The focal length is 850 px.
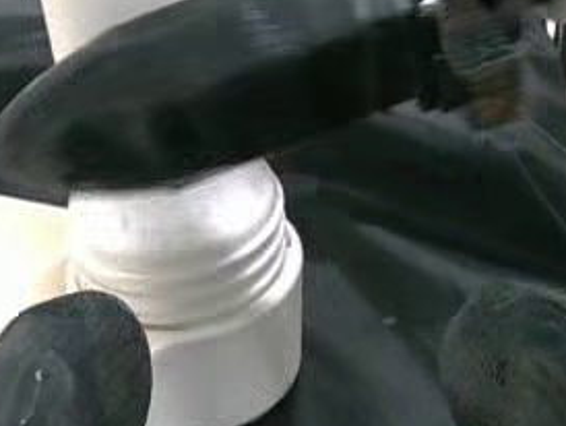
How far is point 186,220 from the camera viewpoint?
0.157 meters

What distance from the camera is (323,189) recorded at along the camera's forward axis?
254 millimetres

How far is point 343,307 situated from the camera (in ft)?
0.705

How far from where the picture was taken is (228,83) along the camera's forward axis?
13.3 centimetres

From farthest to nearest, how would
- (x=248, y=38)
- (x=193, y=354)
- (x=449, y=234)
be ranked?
(x=449, y=234)
(x=193, y=354)
(x=248, y=38)

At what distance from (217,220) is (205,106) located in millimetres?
29

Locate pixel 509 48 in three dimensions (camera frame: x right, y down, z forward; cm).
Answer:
(3.5, -2.5, 13.6)

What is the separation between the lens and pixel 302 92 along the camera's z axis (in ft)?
0.443

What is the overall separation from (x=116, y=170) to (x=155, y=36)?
0.090ft

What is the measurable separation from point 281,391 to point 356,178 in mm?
86

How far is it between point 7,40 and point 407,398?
189 millimetres

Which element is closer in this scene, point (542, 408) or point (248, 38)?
point (542, 408)

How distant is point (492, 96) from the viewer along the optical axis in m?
0.136

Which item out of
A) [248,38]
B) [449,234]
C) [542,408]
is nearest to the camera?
[542,408]

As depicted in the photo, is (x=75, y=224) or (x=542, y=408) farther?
(x=75, y=224)

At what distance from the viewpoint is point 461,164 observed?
247mm

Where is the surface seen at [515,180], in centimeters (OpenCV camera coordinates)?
(6.5, -0.9, 24.2)

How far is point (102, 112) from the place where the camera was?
0.141 metres

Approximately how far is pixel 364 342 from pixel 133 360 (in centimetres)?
11.8

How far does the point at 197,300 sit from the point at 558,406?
10.0cm

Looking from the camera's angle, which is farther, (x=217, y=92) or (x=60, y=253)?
(x=60, y=253)

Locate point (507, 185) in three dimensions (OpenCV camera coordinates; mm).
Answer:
(63, -7, 242)

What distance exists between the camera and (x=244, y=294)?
16.8 cm
